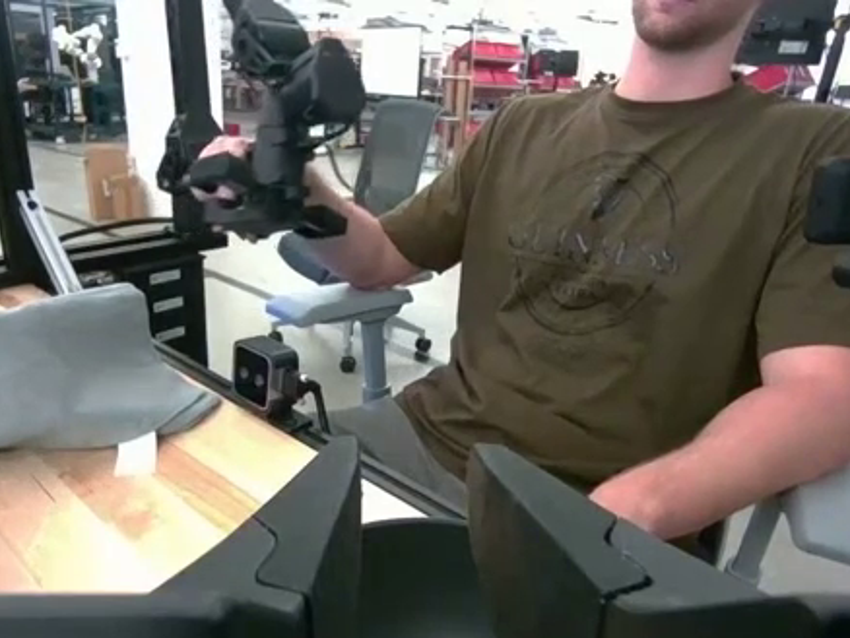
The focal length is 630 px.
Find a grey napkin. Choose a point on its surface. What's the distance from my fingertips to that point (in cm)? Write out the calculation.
Where the fingertips would meet: at (417, 465), depth ≈ 11.0 cm
Grey napkin: at (49, 377), depth ≈ 42.3 cm
Forward = object depth - fingertip depth = 42.3 - 11.0 = 31.3 cm
Right of the fingertips ≈ -21.9 cm
Down from the fingertips ≈ -0.4 cm
Total distance = √(forward² + right² + down²) = √(31.3² + (-21.9)² + (-0.4)²) = 38.2 cm
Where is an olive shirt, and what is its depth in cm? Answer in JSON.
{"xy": [614, 212], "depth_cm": 57.6}
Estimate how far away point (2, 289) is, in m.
0.747
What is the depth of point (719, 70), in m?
0.552
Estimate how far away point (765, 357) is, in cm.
51.6
